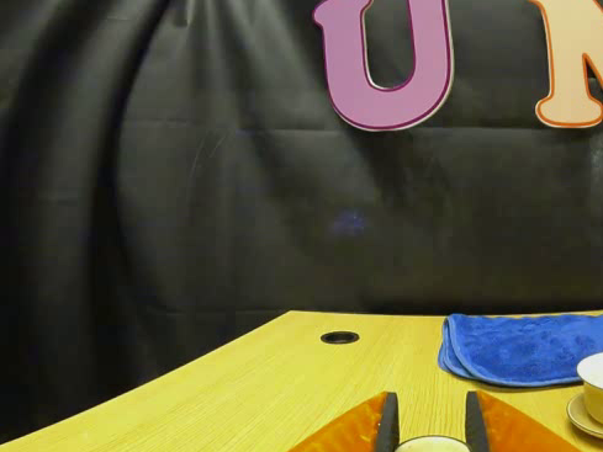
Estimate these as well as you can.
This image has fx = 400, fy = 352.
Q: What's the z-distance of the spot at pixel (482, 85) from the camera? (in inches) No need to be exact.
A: 20 inches.
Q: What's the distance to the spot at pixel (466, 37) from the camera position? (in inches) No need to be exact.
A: 20 inches.
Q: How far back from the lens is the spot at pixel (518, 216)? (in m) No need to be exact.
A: 0.52 metres.
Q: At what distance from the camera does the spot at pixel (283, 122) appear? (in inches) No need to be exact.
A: 26 inches.
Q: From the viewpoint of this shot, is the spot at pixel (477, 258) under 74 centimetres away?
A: Yes.
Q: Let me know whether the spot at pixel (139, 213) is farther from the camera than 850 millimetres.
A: No.
